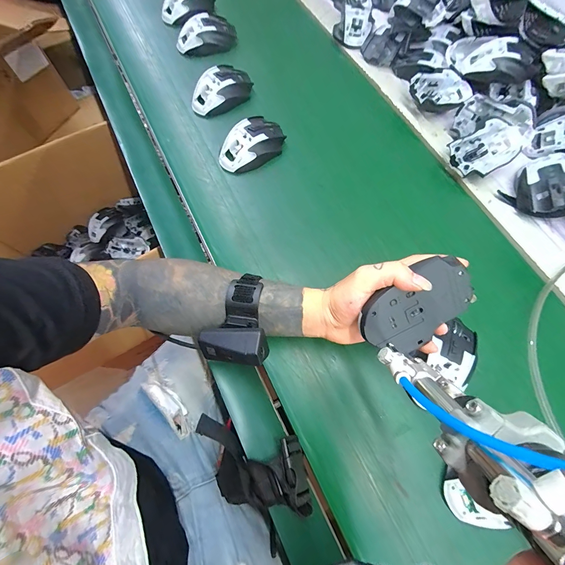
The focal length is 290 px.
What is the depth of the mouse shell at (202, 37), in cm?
57.2
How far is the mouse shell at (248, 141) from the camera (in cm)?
47.2
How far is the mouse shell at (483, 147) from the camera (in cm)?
46.2
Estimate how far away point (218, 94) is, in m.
0.496
